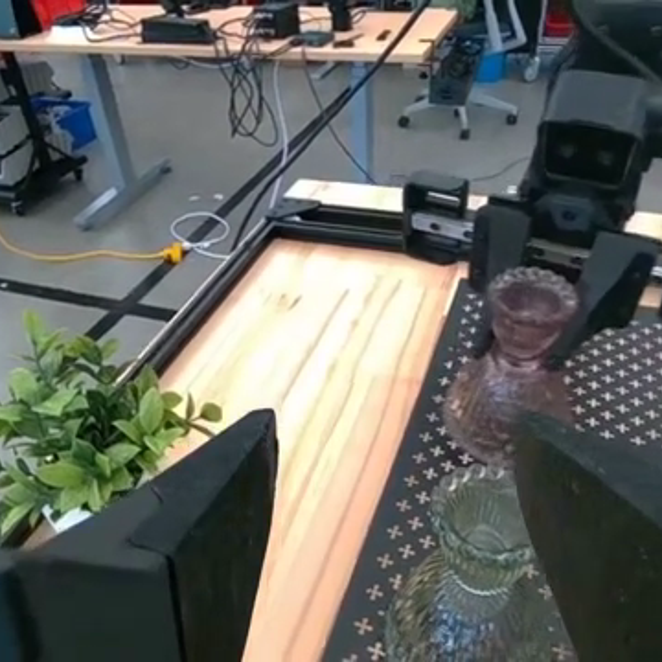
Figure out whether the leafy potted plant lies left or right of the hand.
left

Determine if the end effector, advanced 20 inches along its pointing direction, would still be short of the leafy potted plant.
no

